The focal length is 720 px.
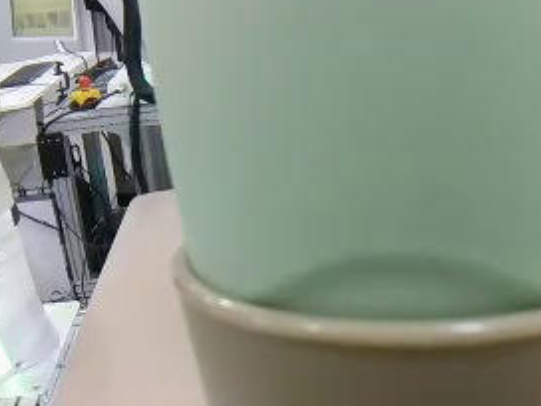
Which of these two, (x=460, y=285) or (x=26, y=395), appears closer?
(x=460, y=285)

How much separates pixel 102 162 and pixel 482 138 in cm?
282.5

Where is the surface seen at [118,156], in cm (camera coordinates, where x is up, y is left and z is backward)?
(19.5, 62.8, -290.0)

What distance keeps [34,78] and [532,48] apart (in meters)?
3.00

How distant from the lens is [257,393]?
3.22 inches

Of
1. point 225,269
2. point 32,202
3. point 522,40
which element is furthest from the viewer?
point 32,202

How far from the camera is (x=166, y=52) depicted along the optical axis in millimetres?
80

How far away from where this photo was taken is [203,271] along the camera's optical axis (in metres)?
0.09

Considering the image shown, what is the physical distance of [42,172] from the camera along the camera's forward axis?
2.48m

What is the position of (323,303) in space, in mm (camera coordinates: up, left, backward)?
(-11, -5, -75)

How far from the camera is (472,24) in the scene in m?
0.06

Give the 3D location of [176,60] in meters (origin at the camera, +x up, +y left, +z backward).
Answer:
(0.016, 0.011, -0.079)

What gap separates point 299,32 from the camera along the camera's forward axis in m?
0.07

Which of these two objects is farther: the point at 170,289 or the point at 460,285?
the point at 170,289

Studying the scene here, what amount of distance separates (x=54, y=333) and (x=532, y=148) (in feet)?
3.18

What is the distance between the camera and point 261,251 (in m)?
0.08

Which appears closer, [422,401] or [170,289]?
[422,401]

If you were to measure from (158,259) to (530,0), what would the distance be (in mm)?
822

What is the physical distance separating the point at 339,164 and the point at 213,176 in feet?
0.05

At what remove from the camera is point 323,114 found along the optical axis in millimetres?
68

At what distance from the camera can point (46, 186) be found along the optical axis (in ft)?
8.15

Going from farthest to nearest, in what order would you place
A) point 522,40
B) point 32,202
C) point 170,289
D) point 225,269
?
point 32,202
point 170,289
point 225,269
point 522,40
